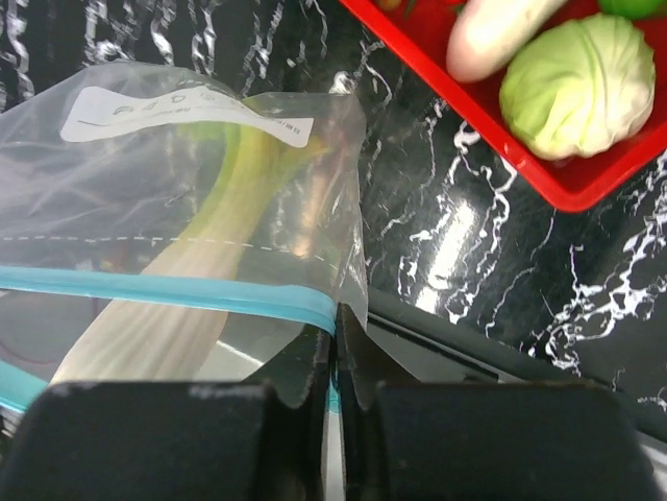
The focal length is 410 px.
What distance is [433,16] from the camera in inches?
13.92

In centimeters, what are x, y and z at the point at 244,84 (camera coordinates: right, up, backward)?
(-9.9, 18.2, -43.3)

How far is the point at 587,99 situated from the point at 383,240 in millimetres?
225

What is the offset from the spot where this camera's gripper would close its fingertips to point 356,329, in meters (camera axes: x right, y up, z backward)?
(0.007, -0.001, 0.037)

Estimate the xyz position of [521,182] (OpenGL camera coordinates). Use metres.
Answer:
(0.170, 0.067, -0.376)

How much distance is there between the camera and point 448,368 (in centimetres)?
45.2

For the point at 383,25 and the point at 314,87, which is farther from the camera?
the point at 314,87

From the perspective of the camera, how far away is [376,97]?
0.39 meters

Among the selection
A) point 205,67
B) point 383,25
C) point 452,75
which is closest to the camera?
point 383,25

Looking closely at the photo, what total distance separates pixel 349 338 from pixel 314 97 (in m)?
0.36

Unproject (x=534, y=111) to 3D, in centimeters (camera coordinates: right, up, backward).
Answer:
(13.8, 10.1, -28.3)

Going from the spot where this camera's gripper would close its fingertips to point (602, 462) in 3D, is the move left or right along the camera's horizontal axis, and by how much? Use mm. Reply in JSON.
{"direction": "right", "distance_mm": 21}

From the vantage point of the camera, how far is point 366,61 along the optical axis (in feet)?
1.27

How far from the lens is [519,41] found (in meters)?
0.31

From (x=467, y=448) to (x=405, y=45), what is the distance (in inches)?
12.61

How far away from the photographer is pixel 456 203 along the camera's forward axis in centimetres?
40.0

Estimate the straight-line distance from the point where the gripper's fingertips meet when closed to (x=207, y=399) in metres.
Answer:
0.11

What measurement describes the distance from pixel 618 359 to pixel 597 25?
30.3 cm

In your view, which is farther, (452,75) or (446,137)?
(446,137)

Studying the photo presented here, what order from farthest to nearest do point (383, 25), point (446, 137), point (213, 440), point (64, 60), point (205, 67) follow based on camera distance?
point (64, 60)
point (205, 67)
point (446, 137)
point (383, 25)
point (213, 440)

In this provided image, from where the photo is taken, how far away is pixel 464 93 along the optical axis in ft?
0.98

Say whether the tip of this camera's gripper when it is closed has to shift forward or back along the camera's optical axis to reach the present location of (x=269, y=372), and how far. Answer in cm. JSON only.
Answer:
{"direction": "back", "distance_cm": 6.6}

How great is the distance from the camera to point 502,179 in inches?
14.96

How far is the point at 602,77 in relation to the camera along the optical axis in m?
0.26

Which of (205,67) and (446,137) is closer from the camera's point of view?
(446,137)

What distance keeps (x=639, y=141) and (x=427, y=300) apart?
23.4 centimetres

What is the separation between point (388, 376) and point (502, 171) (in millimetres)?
346
